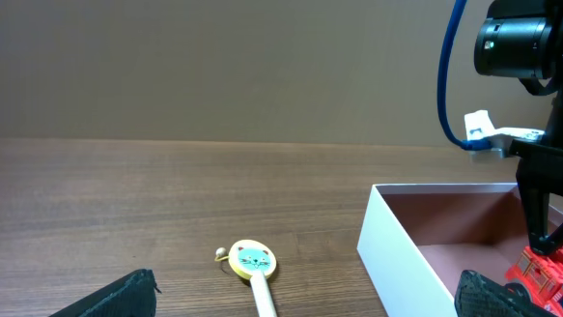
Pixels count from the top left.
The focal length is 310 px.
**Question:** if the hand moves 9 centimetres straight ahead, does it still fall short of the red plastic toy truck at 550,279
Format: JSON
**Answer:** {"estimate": true}

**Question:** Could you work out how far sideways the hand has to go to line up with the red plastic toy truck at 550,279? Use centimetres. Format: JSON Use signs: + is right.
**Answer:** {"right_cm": 21.8}

